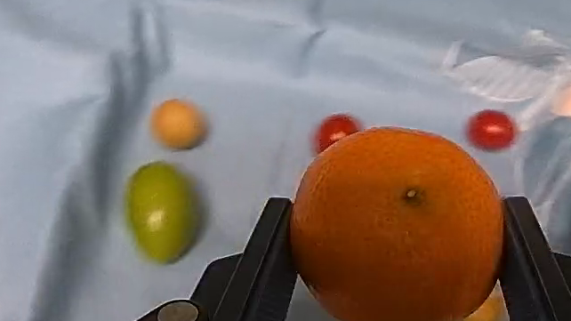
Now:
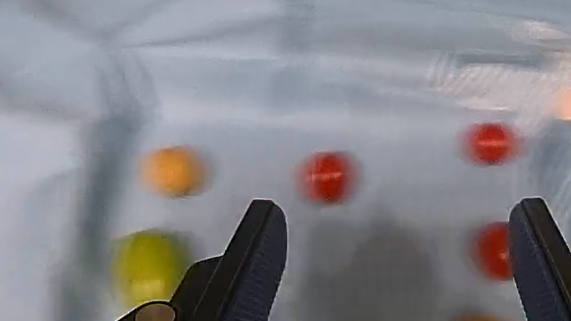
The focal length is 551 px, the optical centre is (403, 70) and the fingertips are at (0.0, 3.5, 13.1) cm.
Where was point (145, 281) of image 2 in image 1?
[160, 209]
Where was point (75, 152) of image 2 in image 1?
[97, 81]
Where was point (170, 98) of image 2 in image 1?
[188, 51]
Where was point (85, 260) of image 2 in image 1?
[96, 185]
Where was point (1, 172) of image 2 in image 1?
[16, 93]
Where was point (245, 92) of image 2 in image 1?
[266, 52]
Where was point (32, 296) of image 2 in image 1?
[40, 214]
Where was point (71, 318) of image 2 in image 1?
[77, 239]
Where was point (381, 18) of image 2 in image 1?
[395, 5]
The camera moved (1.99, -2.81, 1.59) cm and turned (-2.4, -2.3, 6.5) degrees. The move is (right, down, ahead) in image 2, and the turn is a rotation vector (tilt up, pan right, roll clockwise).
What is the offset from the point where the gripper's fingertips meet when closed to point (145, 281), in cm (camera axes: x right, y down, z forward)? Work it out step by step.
Match in image 1: (160, 209)
Lens distortion: too large to triangulate
Depth ≈ 20.1 cm
Right of the camera ≈ -10.8 cm
Down from the camera ≈ 8.8 cm
Offset = (right, down, depth) - fingertips = (-10.8, 8.8, 20.1) - (0.0, 3.5, 13.1) = (-10.8, 5.3, 7.0) cm
Would the fingertips close on that exact spot? no
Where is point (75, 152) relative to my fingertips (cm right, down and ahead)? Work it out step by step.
Match in image 1: (97, 81)
Lens distortion: too large to triangulate
Depth ≈ 22.9 cm
Right of the camera ≈ -15.8 cm
Down from the camera ≈ 3.9 cm
Offset = (right, down, depth) - fingertips = (-15.8, 3.9, 22.9) - (0.0, 3.5, 13.1) = (-15.8, 0.4, 9.8) cm
Would the fingertips close on that exact spot? no
